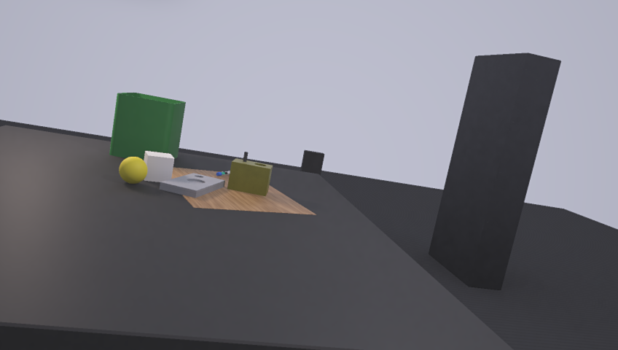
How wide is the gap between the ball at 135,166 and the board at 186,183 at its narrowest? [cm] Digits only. 2.9
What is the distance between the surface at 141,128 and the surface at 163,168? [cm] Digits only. 20.2
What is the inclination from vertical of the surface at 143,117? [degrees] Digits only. 0
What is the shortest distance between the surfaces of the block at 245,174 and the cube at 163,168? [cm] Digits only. 10.7
